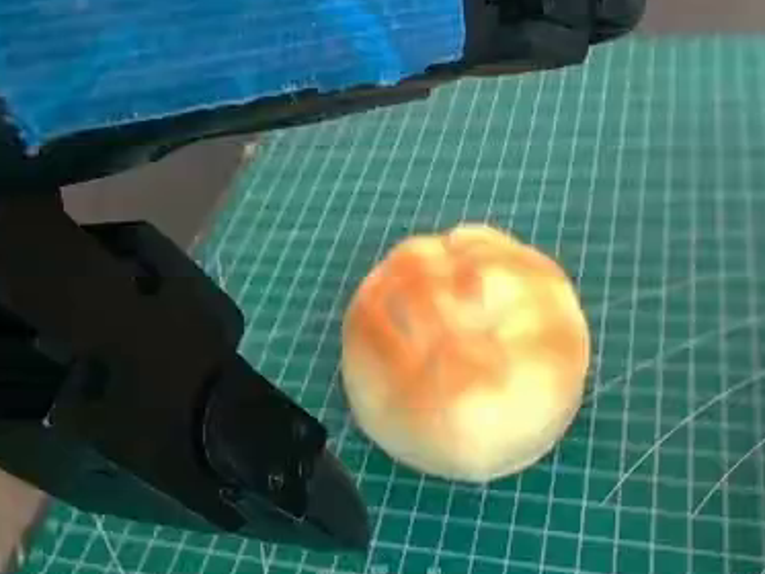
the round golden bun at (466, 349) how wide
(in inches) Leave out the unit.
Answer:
2.8
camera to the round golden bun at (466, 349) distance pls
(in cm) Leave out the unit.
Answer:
21.7
